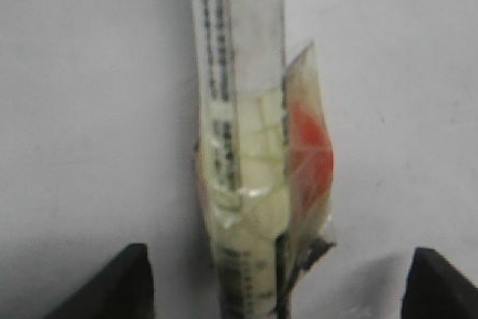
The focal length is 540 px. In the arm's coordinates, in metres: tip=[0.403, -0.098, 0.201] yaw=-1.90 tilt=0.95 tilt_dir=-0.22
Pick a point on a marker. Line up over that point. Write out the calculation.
Marker: at (240, 142)
Where the gripper would land: (278, 284)
Error right in the picture ≈ -0.004 m
Error up in the picture ≈ 0.014 m
Picture right, in the arm's axes = (cos(yaw), sin(yaw)) = (cos(-1.90), sin(-1.90)) = (-0.323, -0.946)
Picture up, in the arm's axes = (-sin(yaw), cos(yaw)) = (0.946, -0.323)
Move = error right * picture right + error up * picture up = -0.004 * (-0.323, -0.946) + 0.014 * (0.946, -0.323) = (0.015, -0.001) m
Target = tip + move = (0.403, -0.098) + (0.015, -0.001) = (0.418, -0.099) m
Length of the move = sqrt(0.015^2 + (-0.001)^2) = 0.015 m
Already lined up (within 0.02 m)? 0.015 < 0.02, so yes
